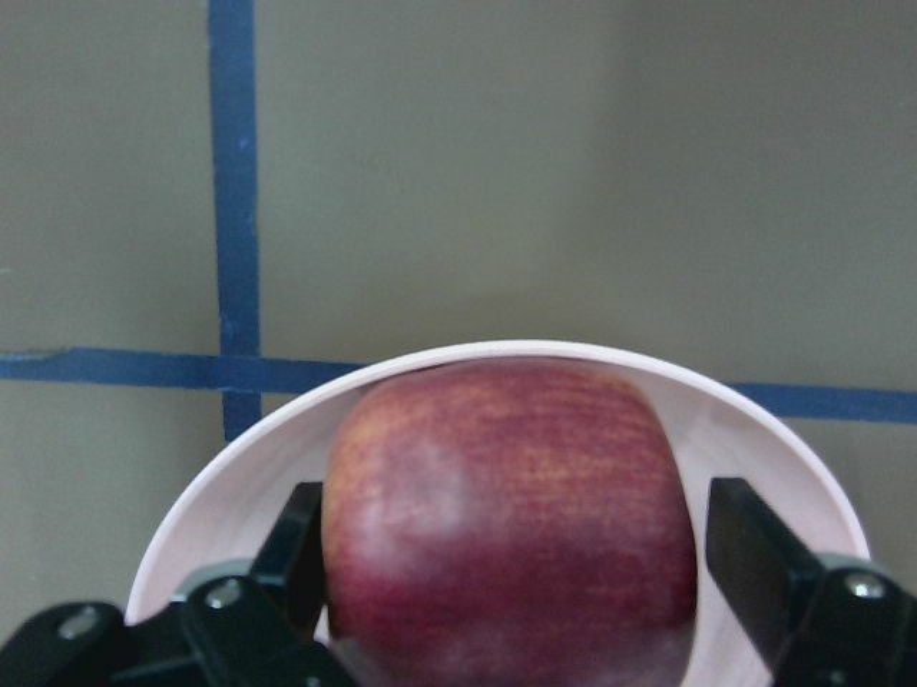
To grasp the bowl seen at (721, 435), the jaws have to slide right.
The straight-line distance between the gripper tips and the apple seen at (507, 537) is 5 centimeters.
